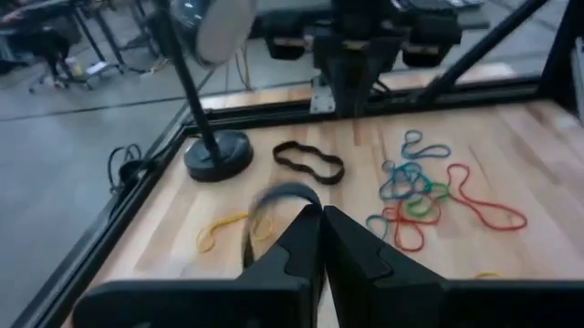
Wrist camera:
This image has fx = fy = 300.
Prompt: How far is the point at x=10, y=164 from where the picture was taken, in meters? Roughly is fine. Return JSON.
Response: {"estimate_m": 2.5}

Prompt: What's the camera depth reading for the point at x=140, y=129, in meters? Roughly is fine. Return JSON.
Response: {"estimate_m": 2.7}

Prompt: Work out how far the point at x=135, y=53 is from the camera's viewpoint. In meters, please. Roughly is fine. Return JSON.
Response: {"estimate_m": 3.9}

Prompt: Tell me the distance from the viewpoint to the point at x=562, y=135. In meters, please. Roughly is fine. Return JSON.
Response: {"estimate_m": 0.5}

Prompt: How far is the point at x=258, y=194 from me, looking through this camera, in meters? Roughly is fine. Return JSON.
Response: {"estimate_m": 0.5}

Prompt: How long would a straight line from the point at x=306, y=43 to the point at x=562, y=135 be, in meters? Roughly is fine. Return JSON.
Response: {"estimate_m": 0.4}

